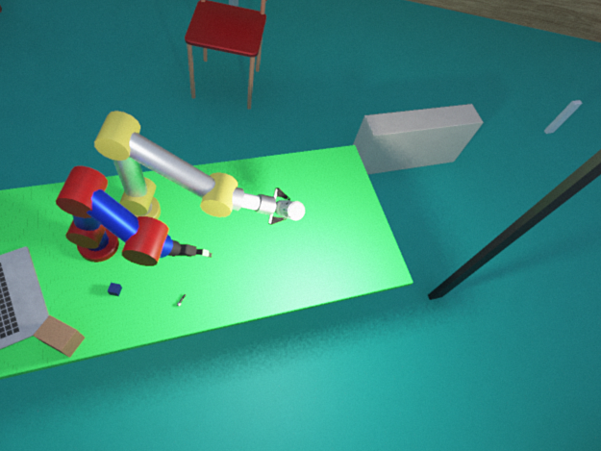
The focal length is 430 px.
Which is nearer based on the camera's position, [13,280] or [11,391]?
[13,280]

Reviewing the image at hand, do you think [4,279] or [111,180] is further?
[111,180]

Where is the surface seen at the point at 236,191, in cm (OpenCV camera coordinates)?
(-20.6, -10.7, 136.4)

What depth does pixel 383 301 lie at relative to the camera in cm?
239.0

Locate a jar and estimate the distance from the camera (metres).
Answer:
(289, 209), 1.423 metres

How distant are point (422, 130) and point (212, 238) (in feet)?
4.980

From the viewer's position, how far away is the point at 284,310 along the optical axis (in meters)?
1.538

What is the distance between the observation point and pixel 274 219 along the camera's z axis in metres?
1.459

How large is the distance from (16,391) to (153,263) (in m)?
1.234

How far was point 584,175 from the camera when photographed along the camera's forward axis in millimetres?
1394

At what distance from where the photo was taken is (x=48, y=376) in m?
1.948

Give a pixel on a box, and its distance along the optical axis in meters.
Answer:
(59, 336), 1.290 meters

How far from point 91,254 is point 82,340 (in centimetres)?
29.5

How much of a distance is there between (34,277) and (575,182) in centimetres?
184.3

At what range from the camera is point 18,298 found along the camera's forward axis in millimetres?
1402

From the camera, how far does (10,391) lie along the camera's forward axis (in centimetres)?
189.5

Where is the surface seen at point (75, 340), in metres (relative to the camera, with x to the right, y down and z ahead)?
(-0.701, 0.359, 1.332)

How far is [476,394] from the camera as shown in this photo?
2217 mm
